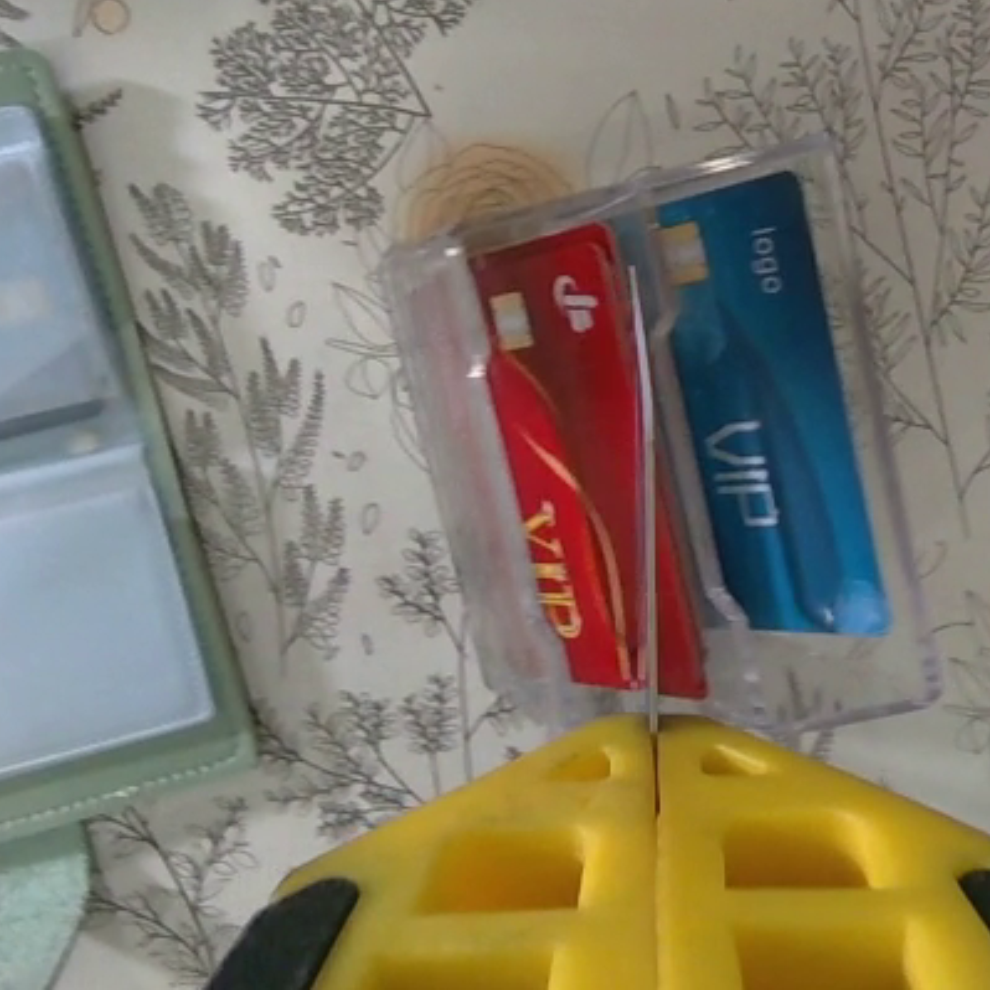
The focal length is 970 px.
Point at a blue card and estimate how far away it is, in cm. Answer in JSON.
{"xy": [753, 338], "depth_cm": 17.6}
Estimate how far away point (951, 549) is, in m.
0.239
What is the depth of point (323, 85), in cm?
20.8
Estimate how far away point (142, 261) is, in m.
0.206
